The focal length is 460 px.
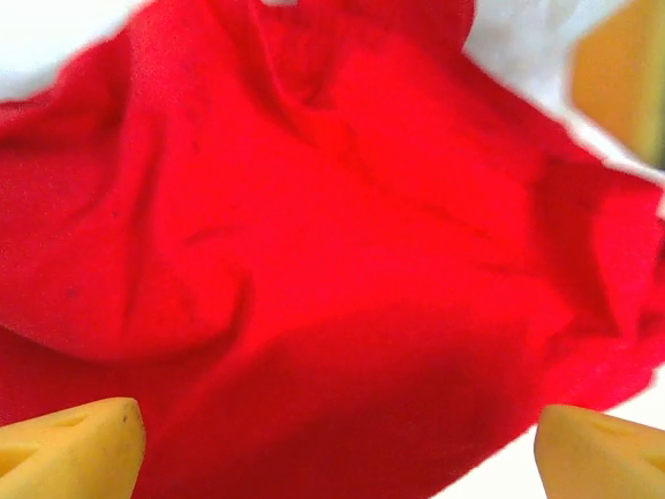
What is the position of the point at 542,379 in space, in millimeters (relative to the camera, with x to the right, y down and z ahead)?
(87, 54, 185)

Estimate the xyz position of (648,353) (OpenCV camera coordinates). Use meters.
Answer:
(0.137, 0.045, 0.192)

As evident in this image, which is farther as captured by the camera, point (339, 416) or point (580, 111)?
point (339, 416)

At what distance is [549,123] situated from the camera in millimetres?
206

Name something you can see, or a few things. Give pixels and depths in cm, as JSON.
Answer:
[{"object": "wrinkled t-shirt", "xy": [322, 243], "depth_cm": 19.5}]

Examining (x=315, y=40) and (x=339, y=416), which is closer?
(x=339, y=416)

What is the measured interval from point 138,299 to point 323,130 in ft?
0.337

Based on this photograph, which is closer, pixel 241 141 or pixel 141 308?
pixel 141 308

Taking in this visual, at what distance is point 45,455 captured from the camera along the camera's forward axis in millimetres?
68

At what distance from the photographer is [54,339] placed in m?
0.164

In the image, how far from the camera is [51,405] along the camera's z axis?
0.160 metres

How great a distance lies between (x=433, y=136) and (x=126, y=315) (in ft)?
0.486

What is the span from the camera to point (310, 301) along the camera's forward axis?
0.609 ft

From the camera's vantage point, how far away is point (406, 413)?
0.584 ft

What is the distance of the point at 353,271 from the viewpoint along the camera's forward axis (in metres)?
0.193

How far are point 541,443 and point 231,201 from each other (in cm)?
14.7

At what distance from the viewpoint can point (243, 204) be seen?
0.194 metres

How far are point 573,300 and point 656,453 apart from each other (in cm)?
13.9
